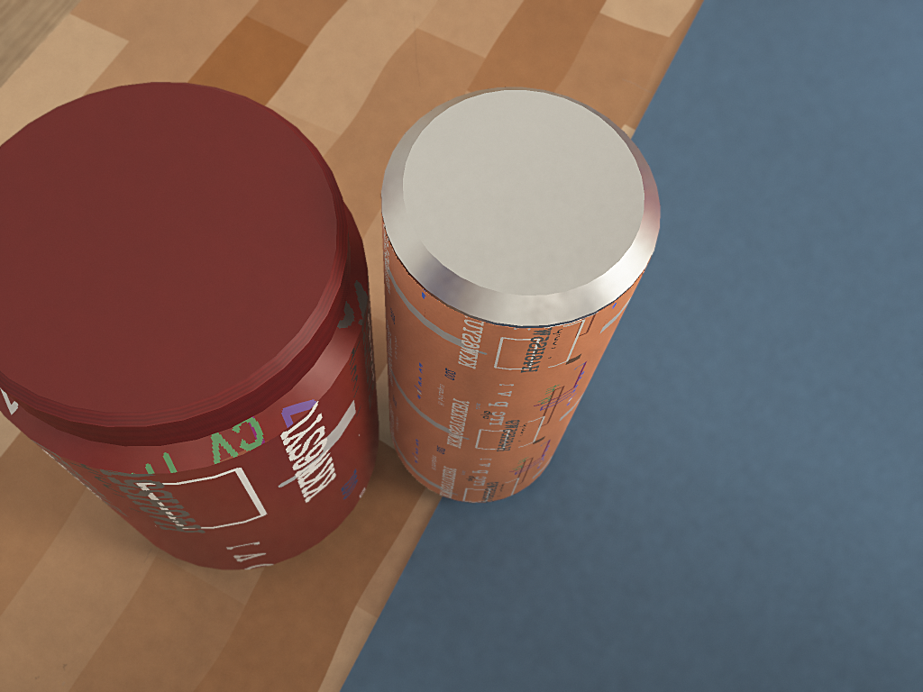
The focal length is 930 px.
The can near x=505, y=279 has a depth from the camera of 0.164 metres.
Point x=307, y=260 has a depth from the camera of 0.175 metres.
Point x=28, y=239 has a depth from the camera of 0.173 metres.
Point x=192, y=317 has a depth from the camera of 0.169 metres.
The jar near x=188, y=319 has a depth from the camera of 0.169 metres.
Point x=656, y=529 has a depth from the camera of 0.284 metres.
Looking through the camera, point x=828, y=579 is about 0.281 metres away.
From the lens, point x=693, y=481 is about 0.291 metres away.
